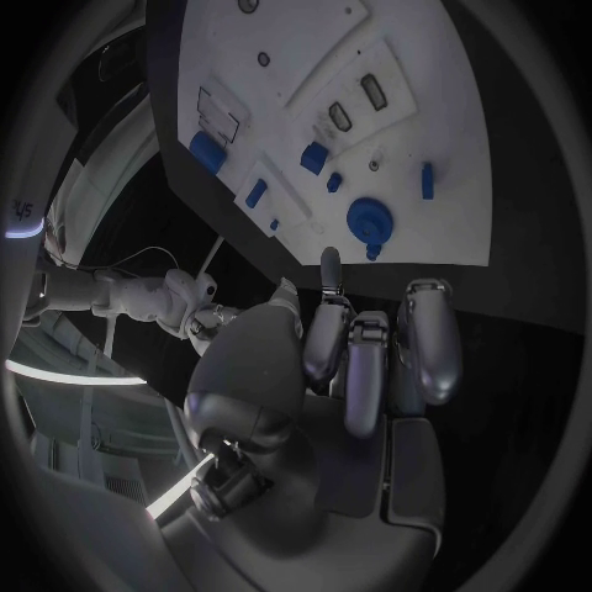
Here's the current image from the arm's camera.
Question: How distant is the gear at pixel <370, 222> from the surface at <280, 195>?
[A] 0.089 meters
[B] 0.142 meters
Answer: [B]

Question: Is the distance from the camera to the gear at pixel <370, 222> greater than the distance to the surface at <286, 176>?
[A] Yes
[B] No
Answer: [B]

Question: Is it the surface at <280, 195> or the surface at <194, 257> that's farther from the camera?
[A] the surface at <280, 195>
[B] the surface at <194, 257>
Answer: [B]

Question: How far would I have to move to get from the surface at <194, 257> to the surface at <339, 230> in a straight line?
[A] 1.028 meters
[B] 1.495 meters
[C] 3.164 meters
[D] 2.175 meters
Answer: [B]

Question: Can you estimate how far the surface at <345, 174> is from the surface at <184, 157>?
[A] 0.759 meters
[B] 0.400 meters
Answer: [B]

Question: Estimate depth: the surface at <345, 174>.
[A] 0.031 meters
[B] 0.175 meters
[C] 0.055 meters
[D] 0.098 meters
Answer: [B]

Question: Are the camera and the surface at <339, 230> separated by more than 0.12 meters?
[A] Yes
[B] No
Answer: [A]

